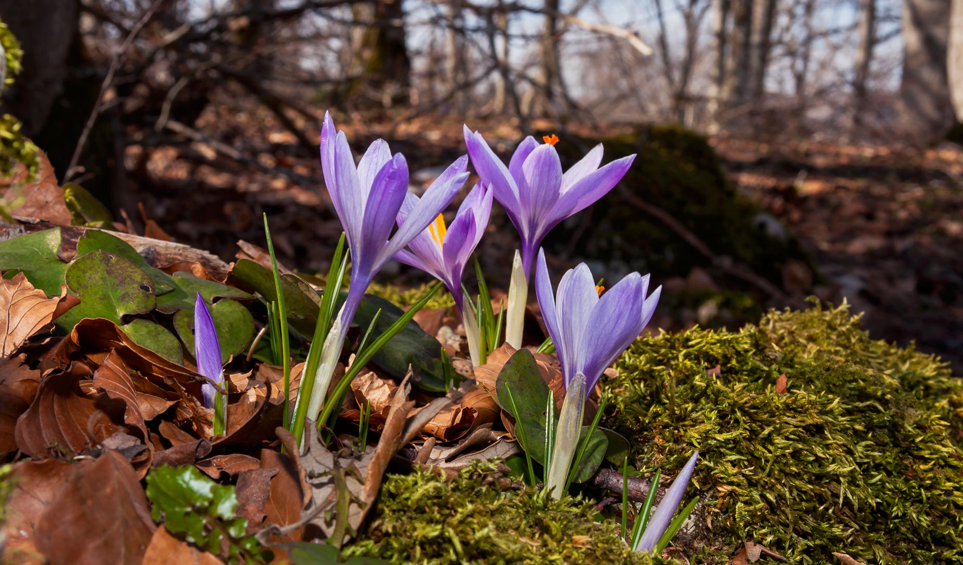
[request] Check whether the crocus petal at (340, 178) lies at a greater depth than the surface at (797, 456).
[reply] No.
[request] In this picture, how far from the camera is the purple crocus flower at (371, 224)?
[reply] About 27.6 cm.
[request] From this vantage point, how far off is the violet striped petal at (611, 327)?
[reply] About 27.9 cm.
[request] Checking: how far is the white sheath of crocus at (566, 435) from my camera right now?
[reply] About 29.1 cm.
